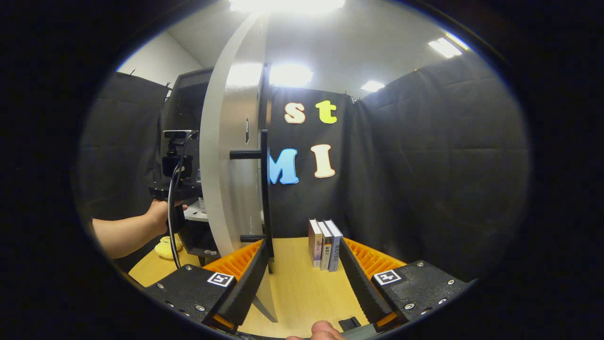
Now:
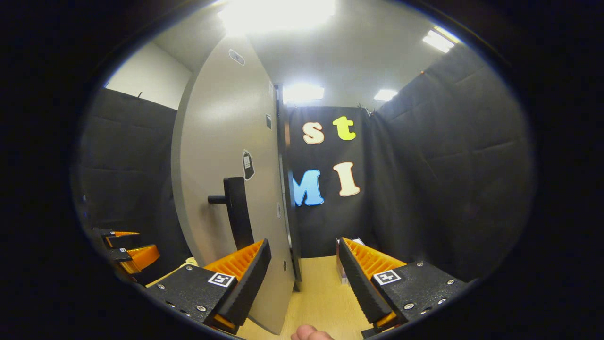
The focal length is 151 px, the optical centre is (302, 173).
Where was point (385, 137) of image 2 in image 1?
[366, 125]
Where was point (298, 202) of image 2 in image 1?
[273, 180]
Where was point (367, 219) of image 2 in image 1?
[340, 202]
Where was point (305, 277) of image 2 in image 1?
[277, 258]
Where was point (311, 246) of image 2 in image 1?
[283, 225]
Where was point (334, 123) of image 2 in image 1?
[317, 105]
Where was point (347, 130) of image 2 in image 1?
[329, 113]
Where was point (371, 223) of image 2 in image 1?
[344, 207]
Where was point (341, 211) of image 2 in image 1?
[314, 192]
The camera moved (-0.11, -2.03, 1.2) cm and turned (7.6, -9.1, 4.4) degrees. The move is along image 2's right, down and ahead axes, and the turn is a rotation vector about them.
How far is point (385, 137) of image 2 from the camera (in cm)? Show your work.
In image 1: (366, 125)
Lens distortion: too large to triangulate
Depth ≈ 100.7 cm
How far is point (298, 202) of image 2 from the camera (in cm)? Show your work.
In image 1: (273, 180)
Lens distortion: small
Corrected for the turn = (273, 180) rotated by (-7.6, 9.1, -4.4) degrees = (298, 201)
Shift in y = 201 − 202 = -1 px, too small to triangulate
Depth ≈ 92.2 cm
